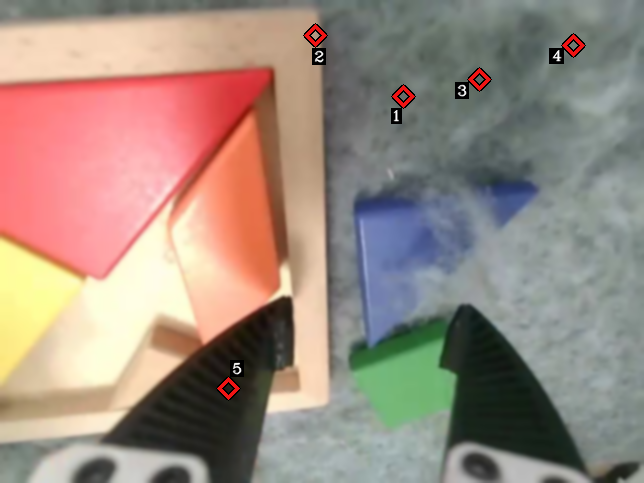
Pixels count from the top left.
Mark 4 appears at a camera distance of 11.0 centimetres.
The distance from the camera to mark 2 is 9.4 centimetres.
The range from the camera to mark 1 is 11.3 centimetres.
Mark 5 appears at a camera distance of 9.5 centimetres.
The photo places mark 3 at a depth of 11.3 centimetres.
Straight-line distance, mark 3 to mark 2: 4.4 centimetres.
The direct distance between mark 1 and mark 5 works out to 7.9 centimetres.
